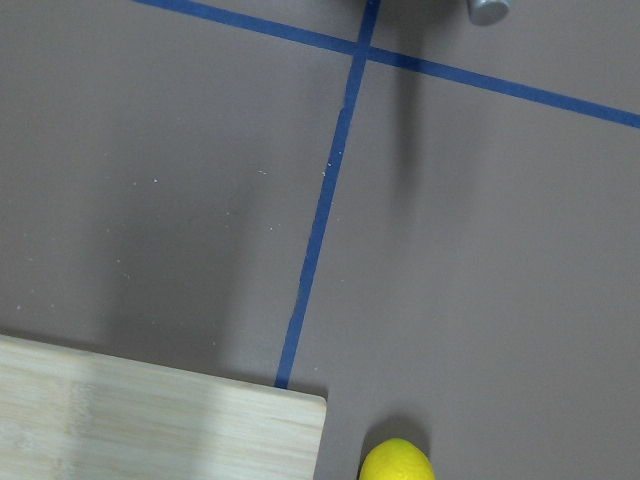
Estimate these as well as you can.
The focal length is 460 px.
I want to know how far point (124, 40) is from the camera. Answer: Around 33.8 cm.
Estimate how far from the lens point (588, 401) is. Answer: It's roughly 35.8 cm from the lens.
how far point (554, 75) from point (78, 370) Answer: Looks like 41.4 cm.
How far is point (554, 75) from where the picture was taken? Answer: Around 35.4 cm.
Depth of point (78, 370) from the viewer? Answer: Around 32.8 cm.
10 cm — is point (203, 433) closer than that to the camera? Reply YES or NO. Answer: NO
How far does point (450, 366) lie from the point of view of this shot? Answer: The depth is 35.3 cm.
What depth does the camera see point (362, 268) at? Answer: 34.9 cm, roughly.
